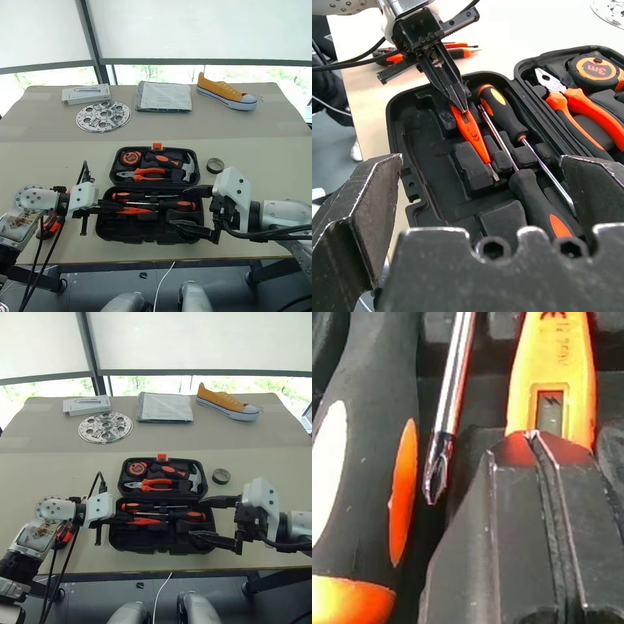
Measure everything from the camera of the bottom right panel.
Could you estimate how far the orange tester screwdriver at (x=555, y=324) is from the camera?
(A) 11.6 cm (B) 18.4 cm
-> (A) 11.6 cm
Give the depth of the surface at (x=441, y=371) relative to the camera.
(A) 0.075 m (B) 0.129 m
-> (B) 0.129 m
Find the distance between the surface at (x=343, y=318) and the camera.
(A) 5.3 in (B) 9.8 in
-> (A) 5.3 in
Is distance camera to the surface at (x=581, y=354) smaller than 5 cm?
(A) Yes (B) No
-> (B) No
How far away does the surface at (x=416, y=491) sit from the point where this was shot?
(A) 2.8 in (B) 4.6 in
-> (B) 4.6 in
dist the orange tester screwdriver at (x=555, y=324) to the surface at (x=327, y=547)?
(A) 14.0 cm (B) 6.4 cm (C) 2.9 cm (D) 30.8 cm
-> (B) 6.4 cm
